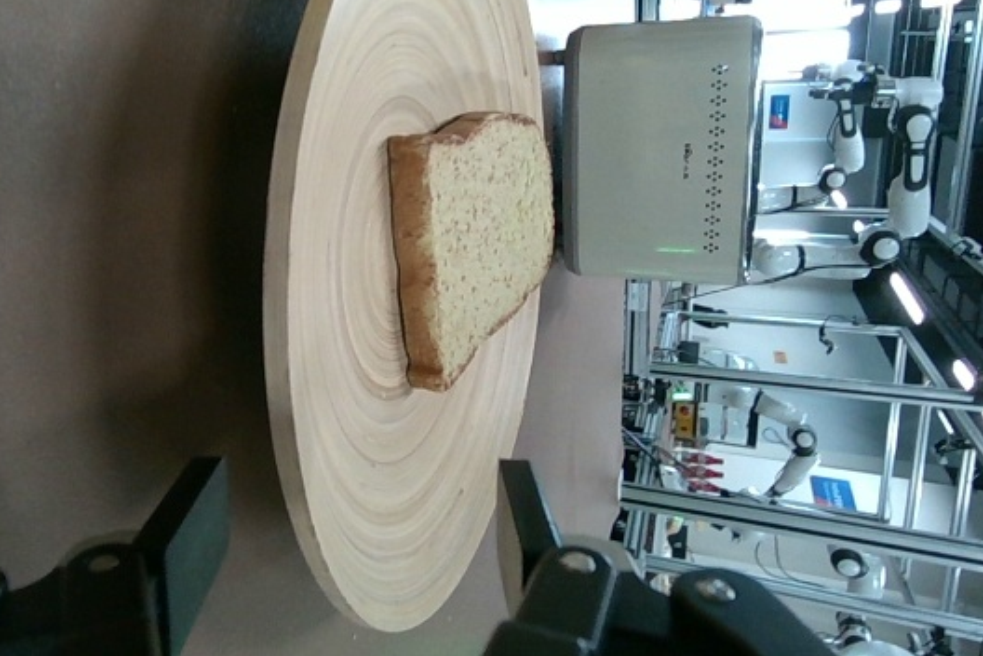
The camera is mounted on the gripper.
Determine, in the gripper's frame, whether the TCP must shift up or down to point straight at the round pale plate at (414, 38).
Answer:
up
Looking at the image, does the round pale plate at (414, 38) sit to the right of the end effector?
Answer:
yep
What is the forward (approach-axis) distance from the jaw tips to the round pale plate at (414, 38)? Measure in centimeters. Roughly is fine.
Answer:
15
